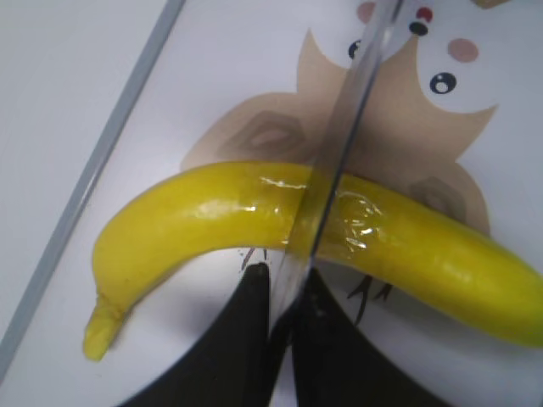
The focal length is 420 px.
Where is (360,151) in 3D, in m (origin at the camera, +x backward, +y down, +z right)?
(-0.178, -0.016, 0.038)

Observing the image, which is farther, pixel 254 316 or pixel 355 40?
pixel 355 40

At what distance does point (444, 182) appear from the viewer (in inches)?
6.93

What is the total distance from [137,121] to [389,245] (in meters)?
0.117

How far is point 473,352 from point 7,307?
7.68 inches

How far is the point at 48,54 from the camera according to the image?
0.189 meters

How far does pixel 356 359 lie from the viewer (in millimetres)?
75

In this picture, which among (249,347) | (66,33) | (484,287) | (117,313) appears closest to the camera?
(249,347)

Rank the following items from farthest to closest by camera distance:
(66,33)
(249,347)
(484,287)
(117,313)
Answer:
(66,33)
(117,313)
(484,287)
(249,347)

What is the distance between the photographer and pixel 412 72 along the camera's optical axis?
0.590ft

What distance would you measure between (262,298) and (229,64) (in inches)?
4.60

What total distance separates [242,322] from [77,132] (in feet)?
0.447

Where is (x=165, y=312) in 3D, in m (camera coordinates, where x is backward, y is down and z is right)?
(-0.176, 0.052, -0.045)

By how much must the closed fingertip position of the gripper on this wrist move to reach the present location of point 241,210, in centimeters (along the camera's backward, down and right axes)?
(-2.6, -2.8, -1.3)

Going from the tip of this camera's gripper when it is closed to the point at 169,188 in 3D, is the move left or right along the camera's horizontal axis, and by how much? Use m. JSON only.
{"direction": "left", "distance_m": 0.040}

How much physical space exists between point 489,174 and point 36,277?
0.196 m

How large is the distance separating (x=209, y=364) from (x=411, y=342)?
0.409 ft

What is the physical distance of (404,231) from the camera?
0.141 meters

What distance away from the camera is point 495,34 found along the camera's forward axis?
0.180m

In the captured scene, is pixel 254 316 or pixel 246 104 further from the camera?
pixel 246 104

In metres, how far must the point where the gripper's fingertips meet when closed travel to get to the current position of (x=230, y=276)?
0.059

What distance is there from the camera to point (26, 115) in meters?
0.187

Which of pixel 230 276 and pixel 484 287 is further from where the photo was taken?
pixel 230 276

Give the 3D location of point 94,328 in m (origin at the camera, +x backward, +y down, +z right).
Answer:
(-0.167, 0.055, -0.070)

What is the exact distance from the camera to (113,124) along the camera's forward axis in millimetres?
183

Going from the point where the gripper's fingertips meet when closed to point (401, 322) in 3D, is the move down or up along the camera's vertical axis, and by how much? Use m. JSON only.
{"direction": "down", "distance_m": 0.020}

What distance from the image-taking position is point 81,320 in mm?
177
